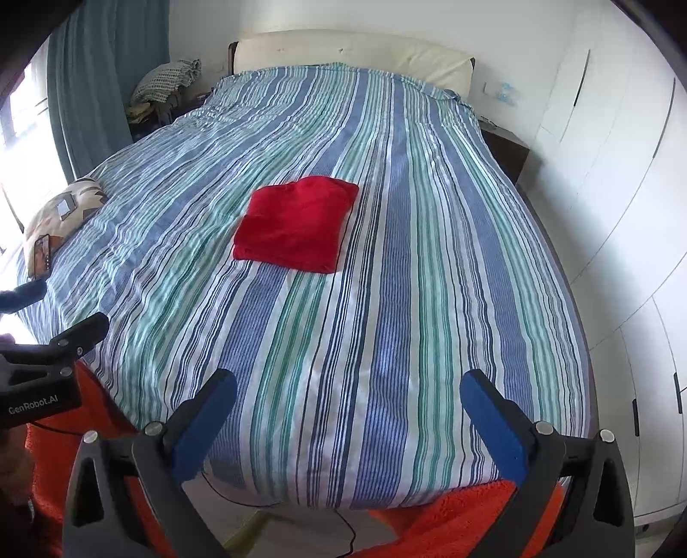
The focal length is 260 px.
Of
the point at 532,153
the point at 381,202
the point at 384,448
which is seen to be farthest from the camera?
the point at 532,153

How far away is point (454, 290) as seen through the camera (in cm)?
42.6

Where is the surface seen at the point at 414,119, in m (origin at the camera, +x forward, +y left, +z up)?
(1.036, -0.329, 0.844)

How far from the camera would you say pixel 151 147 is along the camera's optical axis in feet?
2.683

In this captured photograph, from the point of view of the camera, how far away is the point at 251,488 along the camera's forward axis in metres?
0.274

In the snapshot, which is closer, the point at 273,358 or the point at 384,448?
the point at 384,448

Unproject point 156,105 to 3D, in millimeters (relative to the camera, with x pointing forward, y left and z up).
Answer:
(1329, 1579, 1584)

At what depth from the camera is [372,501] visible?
0.872ft

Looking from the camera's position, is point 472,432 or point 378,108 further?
point 378,108

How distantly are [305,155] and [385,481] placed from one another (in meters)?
0.793

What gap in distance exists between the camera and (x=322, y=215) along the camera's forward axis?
450 millimetres

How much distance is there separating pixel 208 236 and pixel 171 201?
8.62 inches

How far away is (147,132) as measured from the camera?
1.354 m

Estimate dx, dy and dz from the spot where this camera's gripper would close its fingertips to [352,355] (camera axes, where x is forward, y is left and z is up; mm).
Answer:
(216, -7, -43)

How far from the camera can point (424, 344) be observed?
36.5 cm

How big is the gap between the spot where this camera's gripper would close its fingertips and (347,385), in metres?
0.205

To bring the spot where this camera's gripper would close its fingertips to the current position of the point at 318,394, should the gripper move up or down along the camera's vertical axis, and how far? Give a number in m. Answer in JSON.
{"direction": "down", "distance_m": 0.086}

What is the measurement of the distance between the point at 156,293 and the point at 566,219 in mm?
1770

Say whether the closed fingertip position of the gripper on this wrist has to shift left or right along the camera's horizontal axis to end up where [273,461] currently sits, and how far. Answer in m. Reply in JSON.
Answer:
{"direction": "left", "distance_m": 0.090}

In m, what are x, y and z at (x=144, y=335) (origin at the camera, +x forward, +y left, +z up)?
(0.328, 0.321, -0.065)

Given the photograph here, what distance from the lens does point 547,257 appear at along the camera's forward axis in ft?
1.637

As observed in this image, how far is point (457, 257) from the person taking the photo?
47.2 centimetres

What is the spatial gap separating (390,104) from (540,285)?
115.9 cm

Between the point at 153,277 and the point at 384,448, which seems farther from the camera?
the point at 153,277

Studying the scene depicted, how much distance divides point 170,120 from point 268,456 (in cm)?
237.0

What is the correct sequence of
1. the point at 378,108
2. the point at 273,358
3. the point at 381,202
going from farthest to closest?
the point at 378,108, the point at 381,202, the point at 273,358

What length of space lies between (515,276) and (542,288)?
0.235ft
